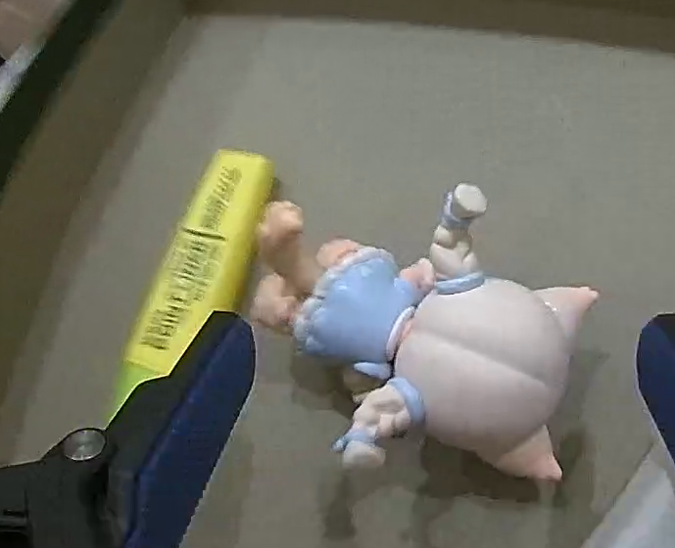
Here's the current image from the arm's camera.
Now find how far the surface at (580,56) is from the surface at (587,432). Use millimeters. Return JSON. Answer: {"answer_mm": 129}
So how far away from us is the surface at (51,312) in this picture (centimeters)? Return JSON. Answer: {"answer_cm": 20.0}
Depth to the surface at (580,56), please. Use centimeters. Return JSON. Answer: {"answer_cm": 18.9}
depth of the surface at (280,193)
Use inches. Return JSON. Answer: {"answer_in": 7.7}
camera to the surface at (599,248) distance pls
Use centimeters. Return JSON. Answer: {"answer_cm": 16.2}
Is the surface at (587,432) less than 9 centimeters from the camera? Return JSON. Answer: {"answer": false}
